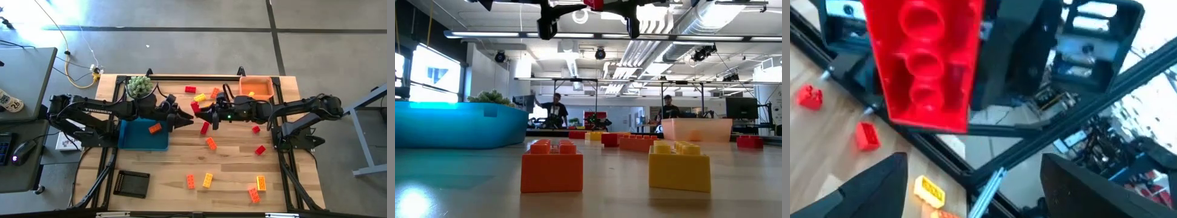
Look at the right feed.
[request] Find the real distance, not the image one, between the surface at (806, 141) and the surface at (801, 150). Answer in a sentence.
[reply] It comes to 0.9 in.
[request] Determine whether the surface at (853, 4) or the surface at (801, 150) is closer to the camera. Tell me briefly.
[reply] Looks like the surface at (853, 4).
[request] So is the surface at (1123, 84) further from the camera than 11 in, would you say? Reply YES or NO.
[reply] YES
[request] The surface at (790, 150) — depth? Tell me briefly.
[reply] 14.7 in, roughly.
[request] What depth would a depth sensor at the camera report for the surface at (806, 141)? Answer in a sentence.
[reply] I'd estimate 16.0 in.
